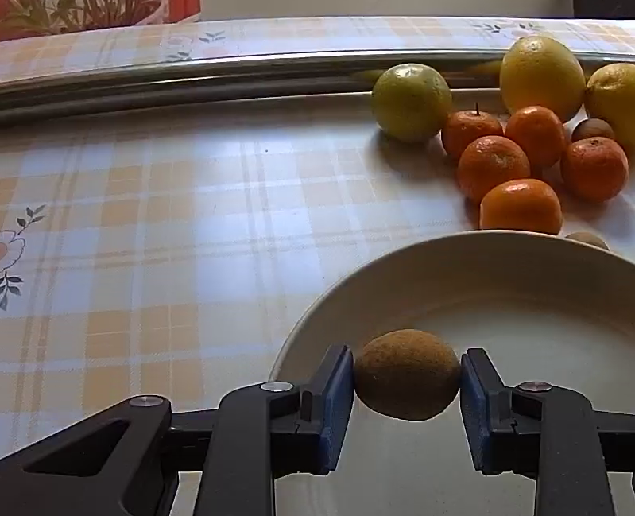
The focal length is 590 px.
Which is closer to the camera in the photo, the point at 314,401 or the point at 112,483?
the point at 112,483

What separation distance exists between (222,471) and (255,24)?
46.2cm

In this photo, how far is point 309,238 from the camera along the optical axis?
287mm

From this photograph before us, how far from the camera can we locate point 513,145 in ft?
0.97

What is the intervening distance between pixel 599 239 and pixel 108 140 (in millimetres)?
289

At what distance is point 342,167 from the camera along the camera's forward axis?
32.9 centimetres

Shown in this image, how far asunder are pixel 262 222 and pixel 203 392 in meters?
0.10

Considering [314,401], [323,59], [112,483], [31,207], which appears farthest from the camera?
[323,59]

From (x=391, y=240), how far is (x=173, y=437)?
20.6cm

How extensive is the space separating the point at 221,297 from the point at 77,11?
0.90 meters

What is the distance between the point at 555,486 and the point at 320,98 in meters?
0.34

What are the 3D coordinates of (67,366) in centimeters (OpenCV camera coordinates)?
(-10.4, 4.5, 22.8)

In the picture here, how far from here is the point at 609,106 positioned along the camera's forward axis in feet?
1.08

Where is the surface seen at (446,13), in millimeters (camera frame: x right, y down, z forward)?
(345, -677, 1524)

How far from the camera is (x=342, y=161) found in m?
0.33

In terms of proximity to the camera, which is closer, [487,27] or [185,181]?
[185,181]

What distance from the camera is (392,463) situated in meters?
0.20

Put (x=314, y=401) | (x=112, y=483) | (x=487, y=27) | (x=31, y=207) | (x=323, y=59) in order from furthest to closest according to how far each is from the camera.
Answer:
(x=487, y=27) → (x=323, y=59) → (x=31, y=207) → (x=314, y=401) → (x=112, y=483)

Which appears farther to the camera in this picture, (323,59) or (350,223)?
(323,59)

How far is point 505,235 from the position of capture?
0.816ft

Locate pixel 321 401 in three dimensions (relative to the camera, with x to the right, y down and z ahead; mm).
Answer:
(0, 28, 113)

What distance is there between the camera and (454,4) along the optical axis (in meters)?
1.51

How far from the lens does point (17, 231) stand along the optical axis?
0.929ft
